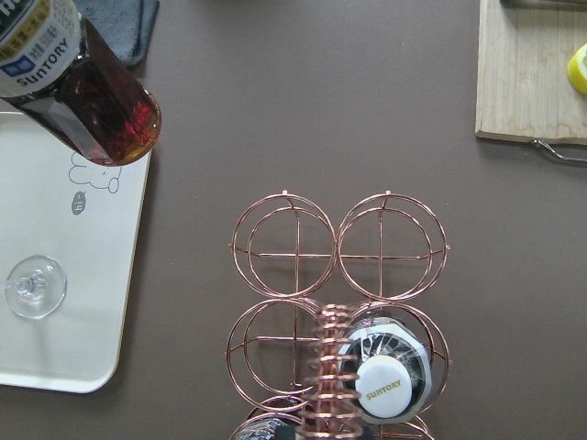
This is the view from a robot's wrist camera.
<question>Is it the spot at (522, 359) or the spot at (289, 40) that's farther from the camera?</question>
<answer>The more distant is the spot at (289, 40).</answer>
<question>camera to the spot at (530, 349) distance pls
Give it in centimeters.</question>
<answer>That's 43.7 centimetres.</answer>
<question>I need to know: is the spot at (213, 193) over 70 centimetres from the camera? Reply YES or NO.</question>
<answer>NO.</answer>
<question>Please give distance of the spot at (530, 349) from the spot at (222, 150). Give it in centimeters.</question>
<answer>They're about 39.6 centimetres apart.</answer>
